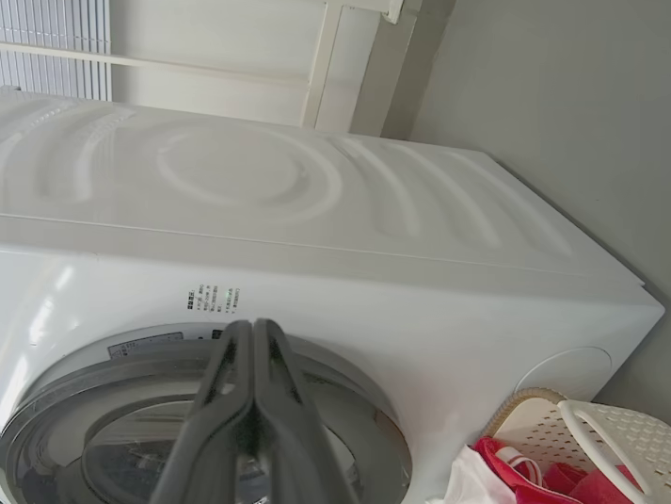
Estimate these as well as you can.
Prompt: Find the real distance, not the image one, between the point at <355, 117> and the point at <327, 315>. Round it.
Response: 99 centimetres

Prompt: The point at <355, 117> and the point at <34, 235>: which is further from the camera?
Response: The point at <355, 117>

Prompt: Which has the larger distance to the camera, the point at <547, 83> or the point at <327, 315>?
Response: The point at <547, 83>

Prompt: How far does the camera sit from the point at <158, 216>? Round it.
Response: 45 centimetres

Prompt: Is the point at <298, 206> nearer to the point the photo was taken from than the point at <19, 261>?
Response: No

